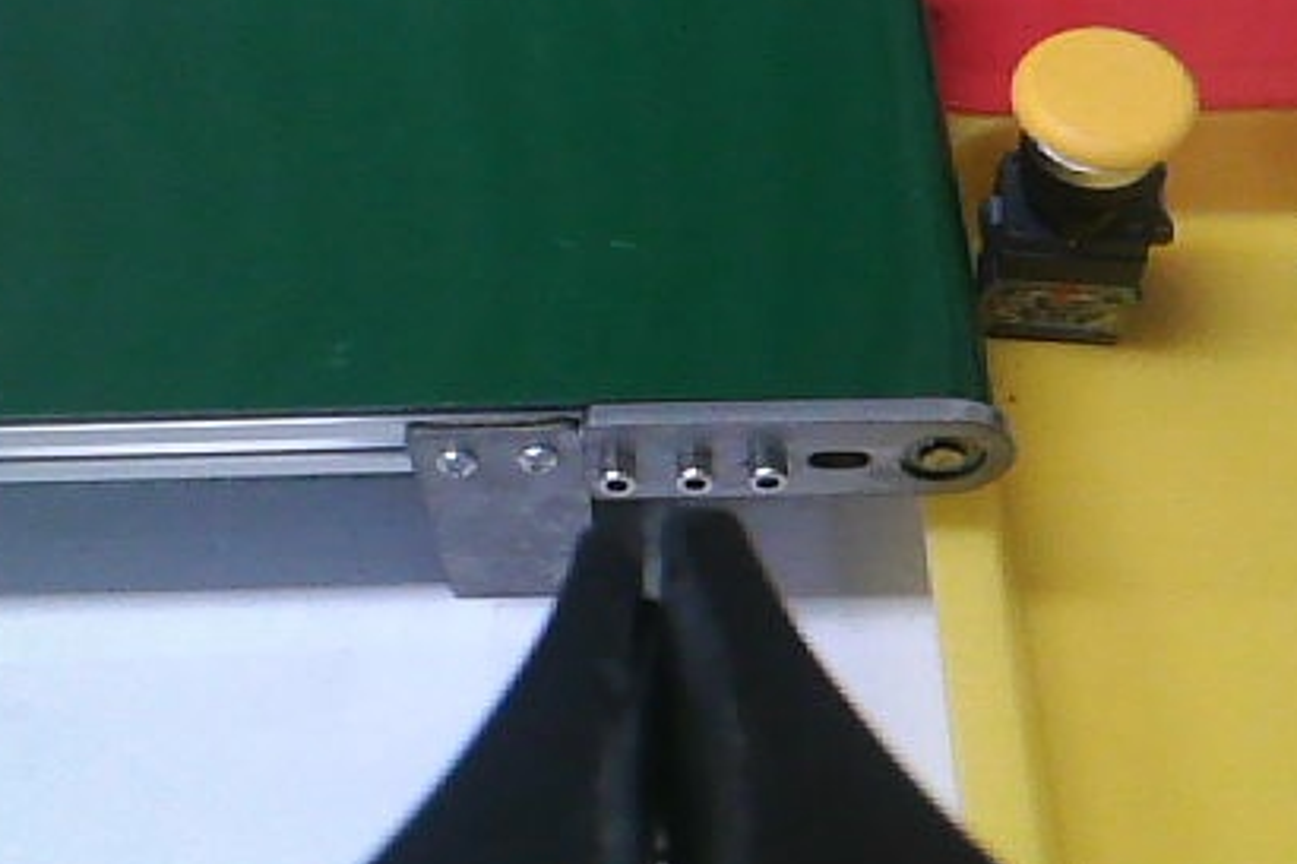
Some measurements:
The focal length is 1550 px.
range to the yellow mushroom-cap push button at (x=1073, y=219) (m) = 0.343
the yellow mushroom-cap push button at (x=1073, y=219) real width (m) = 0.036
